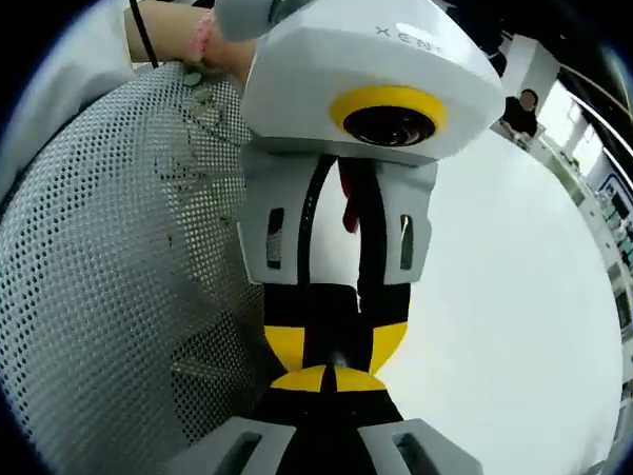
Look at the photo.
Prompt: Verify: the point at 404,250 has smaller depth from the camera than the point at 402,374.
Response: yes

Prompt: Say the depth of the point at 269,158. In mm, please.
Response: 88mm

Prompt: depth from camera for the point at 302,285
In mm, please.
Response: 112mm

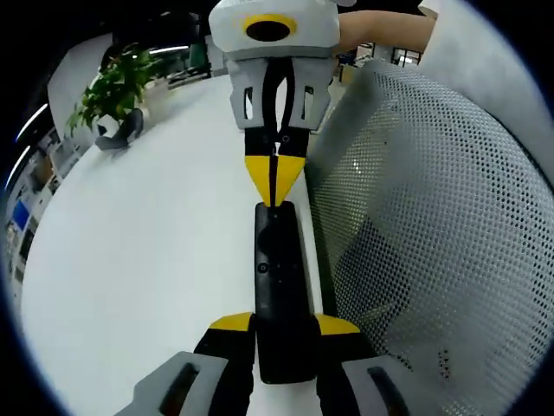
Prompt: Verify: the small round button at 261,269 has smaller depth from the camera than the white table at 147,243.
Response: yes

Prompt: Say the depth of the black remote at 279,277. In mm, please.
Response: 128mm

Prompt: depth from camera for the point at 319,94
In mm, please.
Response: 112mm

